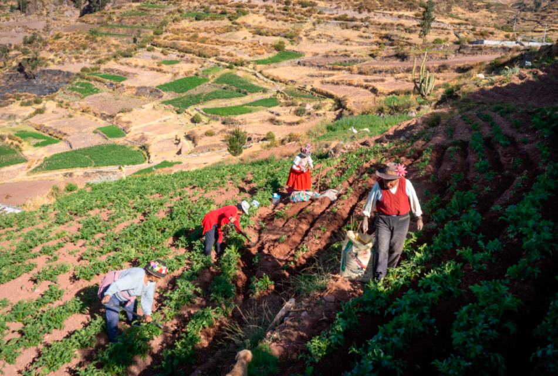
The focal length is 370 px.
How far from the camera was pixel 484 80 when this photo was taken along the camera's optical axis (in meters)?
20.7

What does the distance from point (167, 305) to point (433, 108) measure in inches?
679

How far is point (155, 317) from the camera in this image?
6.22m

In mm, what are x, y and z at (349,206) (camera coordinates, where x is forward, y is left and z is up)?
(9047, -1726, -449)

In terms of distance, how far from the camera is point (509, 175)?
307 inches

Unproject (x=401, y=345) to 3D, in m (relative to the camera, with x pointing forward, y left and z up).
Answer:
(3.94, -1.29, -1.66)

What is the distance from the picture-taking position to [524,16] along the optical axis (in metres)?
75.8

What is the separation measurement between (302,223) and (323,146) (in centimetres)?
865

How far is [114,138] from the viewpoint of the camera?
120 feet

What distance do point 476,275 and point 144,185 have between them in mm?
10646

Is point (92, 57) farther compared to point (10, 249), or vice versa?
point (92, 57)

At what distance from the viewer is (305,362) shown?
171 inches

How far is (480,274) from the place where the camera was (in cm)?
488

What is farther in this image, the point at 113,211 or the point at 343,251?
the point at 113,211

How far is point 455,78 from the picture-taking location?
2828cm

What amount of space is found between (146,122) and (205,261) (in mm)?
35908

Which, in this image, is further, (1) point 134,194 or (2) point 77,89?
(2) point 77,89

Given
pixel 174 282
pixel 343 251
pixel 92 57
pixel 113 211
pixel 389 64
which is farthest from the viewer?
pixel 92 57

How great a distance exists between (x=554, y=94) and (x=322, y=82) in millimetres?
30973

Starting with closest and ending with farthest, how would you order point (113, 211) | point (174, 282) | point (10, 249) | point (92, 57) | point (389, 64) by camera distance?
point (174, 282) < point (10, 249) < point (113, 211) < point (389, 64) < point (92, 57)

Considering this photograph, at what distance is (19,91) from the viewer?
54.9 m

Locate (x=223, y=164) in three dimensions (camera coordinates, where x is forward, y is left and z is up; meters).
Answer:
(17.72, 2.63, 1.10)

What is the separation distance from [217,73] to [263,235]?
47.0 metres
